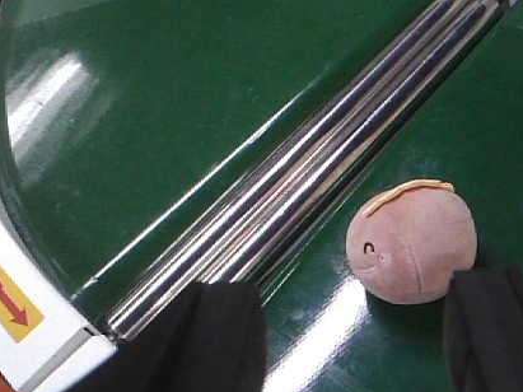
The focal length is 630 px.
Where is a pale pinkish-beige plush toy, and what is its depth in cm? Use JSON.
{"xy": [410, 236], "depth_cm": 41.1}
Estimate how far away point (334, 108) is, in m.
0.60
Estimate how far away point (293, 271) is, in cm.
49.2
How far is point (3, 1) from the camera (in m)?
0.81
